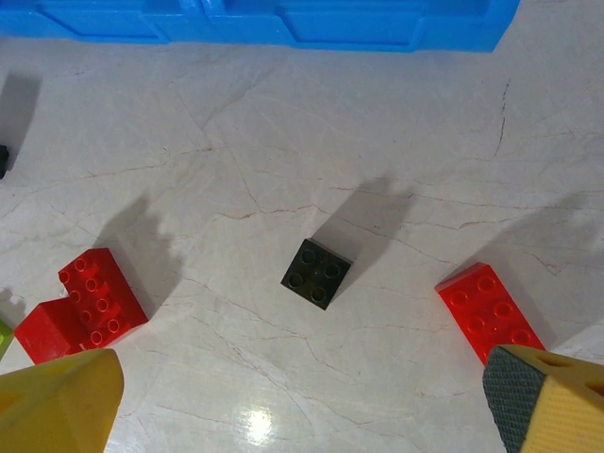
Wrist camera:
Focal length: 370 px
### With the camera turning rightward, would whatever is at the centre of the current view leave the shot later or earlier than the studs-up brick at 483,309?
earlier

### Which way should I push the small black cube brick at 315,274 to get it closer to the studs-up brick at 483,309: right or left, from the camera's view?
right

